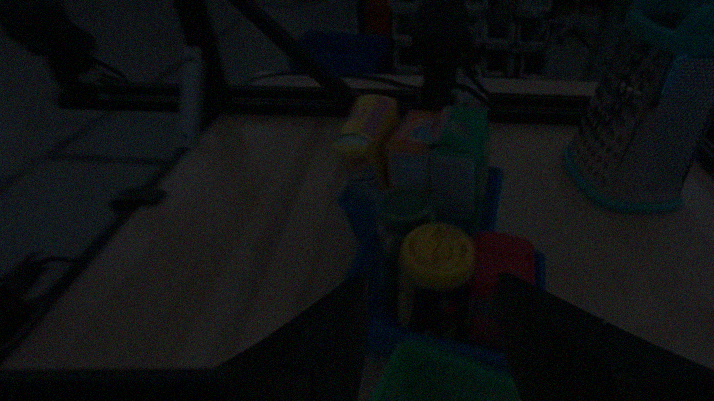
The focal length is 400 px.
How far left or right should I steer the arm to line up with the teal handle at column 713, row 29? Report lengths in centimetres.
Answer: 27.5 right
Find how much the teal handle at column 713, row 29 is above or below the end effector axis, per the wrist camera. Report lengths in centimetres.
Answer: 9.6 up
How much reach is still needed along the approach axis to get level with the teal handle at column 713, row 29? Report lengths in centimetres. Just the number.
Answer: 29.2
